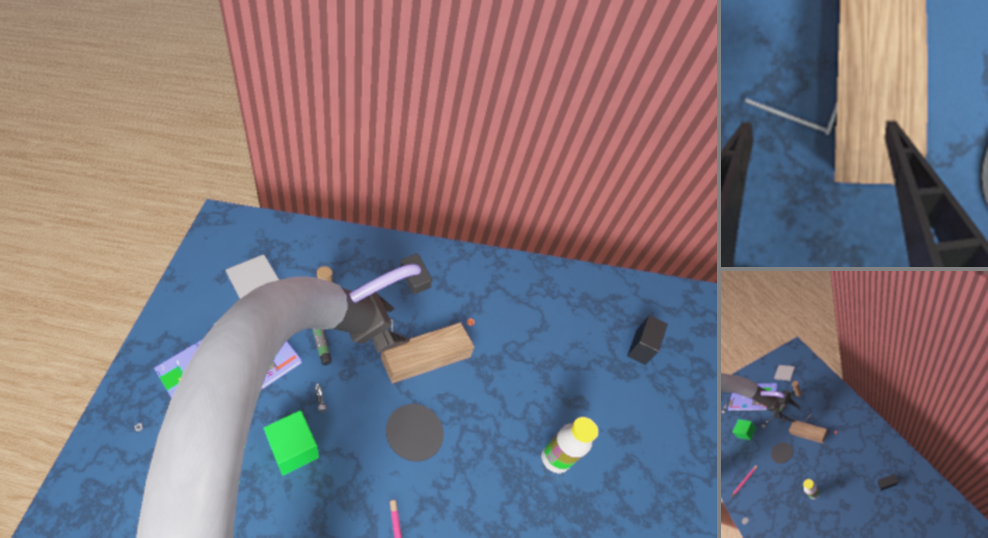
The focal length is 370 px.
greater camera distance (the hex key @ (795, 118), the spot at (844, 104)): hex key @ (795, 118)
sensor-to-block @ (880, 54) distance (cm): 20
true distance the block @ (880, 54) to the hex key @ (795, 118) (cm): 7
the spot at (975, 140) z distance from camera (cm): 23
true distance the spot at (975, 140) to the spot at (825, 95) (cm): 10
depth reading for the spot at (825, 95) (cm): 24
